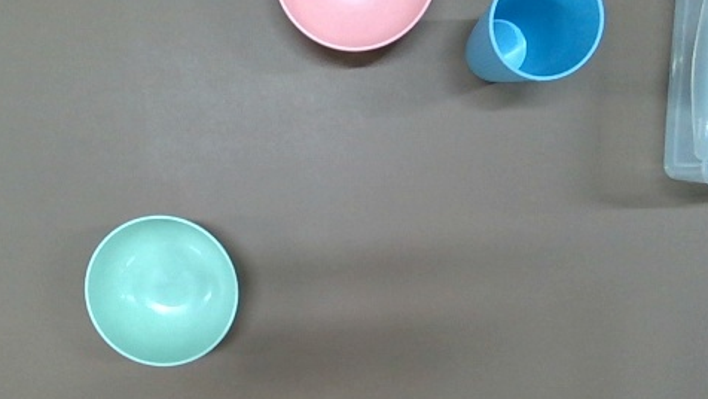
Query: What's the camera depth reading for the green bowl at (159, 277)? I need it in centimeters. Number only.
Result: 55.4
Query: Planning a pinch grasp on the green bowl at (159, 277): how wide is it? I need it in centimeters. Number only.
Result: 13.9
